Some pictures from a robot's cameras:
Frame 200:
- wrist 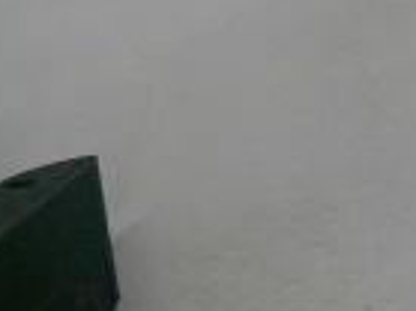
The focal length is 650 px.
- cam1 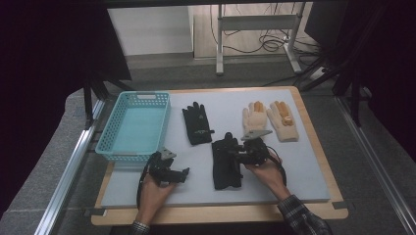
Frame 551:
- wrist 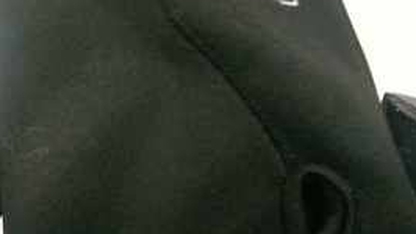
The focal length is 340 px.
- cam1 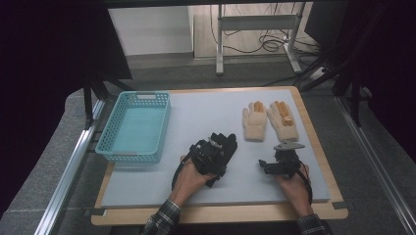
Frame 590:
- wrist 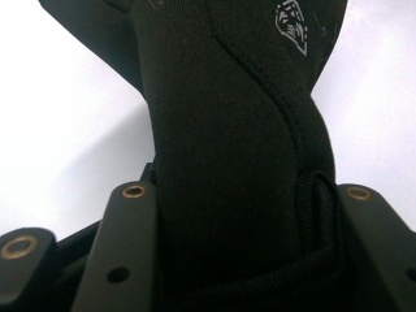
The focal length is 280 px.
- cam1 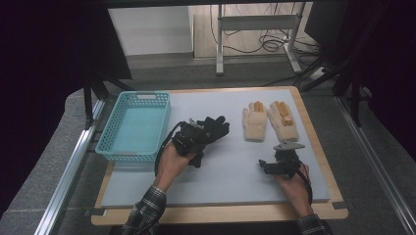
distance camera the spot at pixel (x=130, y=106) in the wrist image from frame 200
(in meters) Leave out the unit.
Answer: 0.119
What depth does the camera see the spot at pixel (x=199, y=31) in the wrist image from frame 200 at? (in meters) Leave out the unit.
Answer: 0.124
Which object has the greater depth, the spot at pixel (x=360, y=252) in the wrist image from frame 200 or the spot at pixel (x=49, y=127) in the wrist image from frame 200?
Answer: spot at pixel (x=49, y=127) in the wrist image from frame 200
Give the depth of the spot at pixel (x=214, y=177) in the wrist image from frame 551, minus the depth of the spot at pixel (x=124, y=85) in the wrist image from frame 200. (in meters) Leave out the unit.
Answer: -0.059
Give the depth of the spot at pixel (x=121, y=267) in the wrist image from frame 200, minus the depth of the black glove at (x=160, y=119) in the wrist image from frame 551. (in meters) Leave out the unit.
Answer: 0.041
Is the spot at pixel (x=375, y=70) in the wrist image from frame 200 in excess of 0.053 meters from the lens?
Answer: Yes.
